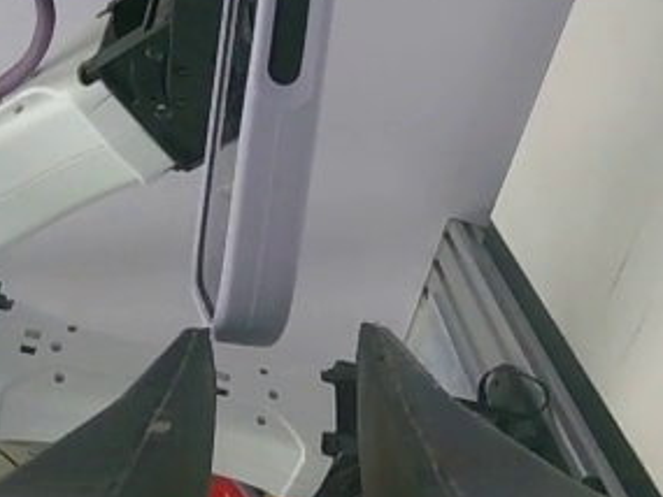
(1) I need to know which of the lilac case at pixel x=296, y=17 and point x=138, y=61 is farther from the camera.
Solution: point x=138, y=61
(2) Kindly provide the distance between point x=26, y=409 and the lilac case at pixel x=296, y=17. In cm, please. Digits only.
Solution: 35.6
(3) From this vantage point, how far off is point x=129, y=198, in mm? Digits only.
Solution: 794
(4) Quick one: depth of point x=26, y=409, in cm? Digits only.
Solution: 44.8
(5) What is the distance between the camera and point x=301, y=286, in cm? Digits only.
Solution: 85.3
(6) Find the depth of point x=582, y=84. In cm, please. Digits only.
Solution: 62.5
